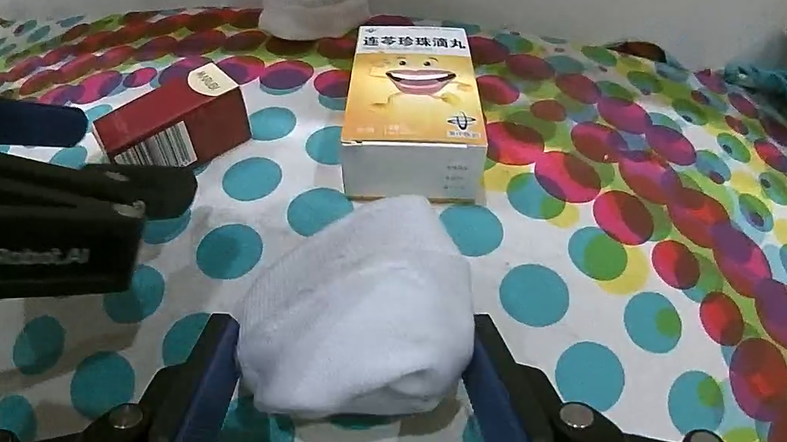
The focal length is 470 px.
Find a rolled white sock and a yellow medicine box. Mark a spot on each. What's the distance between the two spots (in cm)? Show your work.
Rolled white sock: pixel (351, 305), depth ≈ 9.3 cm
Yellow medicine box: pixel (413, 113), depth ≈ 16.5 cm
Offset in the image plane ≈ 5.7 cm
Depth offset = 16.5 - 9.3 = 7.2 cm
Distance = √(offset in the image plane² + depth offset²) = √(5.7² + 7.2²) = 9.2 cm
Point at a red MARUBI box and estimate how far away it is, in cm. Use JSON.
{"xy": [175, 125], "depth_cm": 17.4}
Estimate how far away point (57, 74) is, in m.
0.27
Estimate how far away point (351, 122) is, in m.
0.16
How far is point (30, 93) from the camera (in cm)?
25.2
